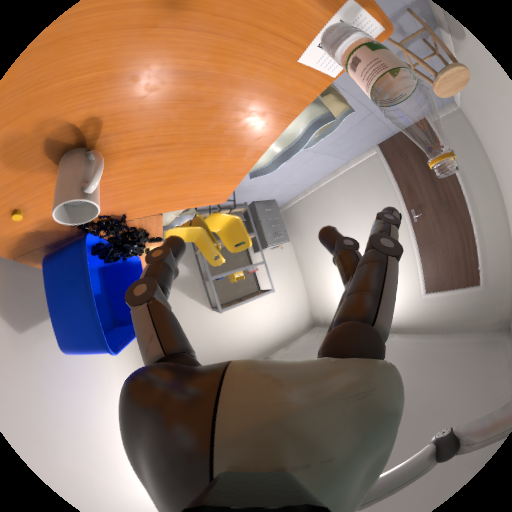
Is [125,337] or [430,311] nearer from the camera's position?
[125,337]

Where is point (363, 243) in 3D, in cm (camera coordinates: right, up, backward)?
(152.7, 17.8, -235.2)

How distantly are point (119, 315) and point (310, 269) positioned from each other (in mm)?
3152

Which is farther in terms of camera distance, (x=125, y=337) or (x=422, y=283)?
(x=422, y=283)

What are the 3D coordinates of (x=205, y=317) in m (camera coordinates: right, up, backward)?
(-0.763, -0.930, -2.653)

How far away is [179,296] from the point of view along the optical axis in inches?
99.91

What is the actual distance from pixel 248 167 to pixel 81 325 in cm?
63.2

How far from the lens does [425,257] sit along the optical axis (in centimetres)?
159.1

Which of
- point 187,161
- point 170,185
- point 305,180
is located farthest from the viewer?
point 305,180

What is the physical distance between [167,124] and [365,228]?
8.684 feet

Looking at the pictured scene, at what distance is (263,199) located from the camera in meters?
2.954

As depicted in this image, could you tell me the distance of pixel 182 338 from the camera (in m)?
0.069

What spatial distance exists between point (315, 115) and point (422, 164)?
205.8 cm

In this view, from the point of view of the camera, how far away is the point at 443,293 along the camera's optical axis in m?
1.400

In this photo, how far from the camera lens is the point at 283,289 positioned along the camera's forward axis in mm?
3394

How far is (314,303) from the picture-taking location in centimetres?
350.6

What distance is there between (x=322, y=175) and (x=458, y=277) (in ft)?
7.746

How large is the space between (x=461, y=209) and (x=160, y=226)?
2614 mm

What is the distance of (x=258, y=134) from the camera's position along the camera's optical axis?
1.008ft

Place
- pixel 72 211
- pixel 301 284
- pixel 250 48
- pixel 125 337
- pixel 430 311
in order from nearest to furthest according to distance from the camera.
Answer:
pixel 250 48 < pixel 72 211 < pixel 125 337 < pixel 430 311 < pixel 301 284

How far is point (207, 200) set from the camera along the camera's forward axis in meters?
0.551

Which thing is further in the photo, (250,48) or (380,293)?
(250,48)

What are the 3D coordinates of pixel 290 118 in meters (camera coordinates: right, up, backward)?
(0.064, 0.253, -0.276)
